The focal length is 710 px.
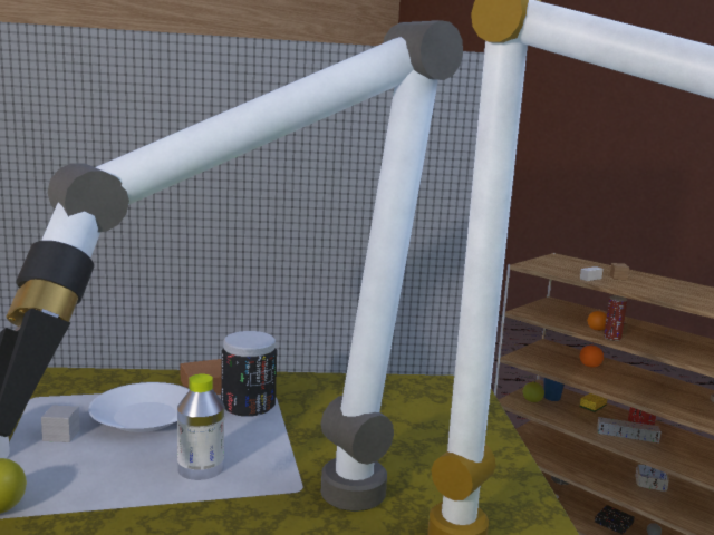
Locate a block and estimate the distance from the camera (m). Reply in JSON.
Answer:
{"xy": [60, 424], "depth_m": 0.997}

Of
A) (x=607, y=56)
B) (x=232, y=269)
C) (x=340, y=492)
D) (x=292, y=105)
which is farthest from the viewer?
(x=232, y=269)

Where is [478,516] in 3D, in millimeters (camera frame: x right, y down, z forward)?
(140, 289, 818)

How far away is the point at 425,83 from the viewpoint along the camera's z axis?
795mm

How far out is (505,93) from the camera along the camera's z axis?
68.3cm

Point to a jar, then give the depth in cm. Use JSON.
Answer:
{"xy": [249, 373], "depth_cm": 108.6}

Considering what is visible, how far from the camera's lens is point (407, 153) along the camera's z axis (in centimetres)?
80.8

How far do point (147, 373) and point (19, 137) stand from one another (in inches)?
20.03

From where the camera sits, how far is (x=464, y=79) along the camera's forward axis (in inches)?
53.41

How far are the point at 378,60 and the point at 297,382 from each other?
64.7cm

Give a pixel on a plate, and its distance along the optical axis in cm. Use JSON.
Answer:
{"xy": [138, 406], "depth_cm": 111.6}

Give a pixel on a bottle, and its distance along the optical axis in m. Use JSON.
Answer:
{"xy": [201, 430], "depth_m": 0.910}

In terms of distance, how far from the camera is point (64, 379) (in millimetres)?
1209

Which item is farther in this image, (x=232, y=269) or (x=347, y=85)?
(x=232, y=269)

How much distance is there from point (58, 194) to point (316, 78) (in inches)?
11.58

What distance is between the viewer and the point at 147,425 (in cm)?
105.7

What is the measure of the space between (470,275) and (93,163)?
2.934 feet

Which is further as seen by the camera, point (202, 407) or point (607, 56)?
point (202, 407)

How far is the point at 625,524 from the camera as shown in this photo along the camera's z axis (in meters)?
2.347

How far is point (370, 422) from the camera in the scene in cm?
85.4

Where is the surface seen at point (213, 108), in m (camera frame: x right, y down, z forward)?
(-0.270, -0.300, 1.339)
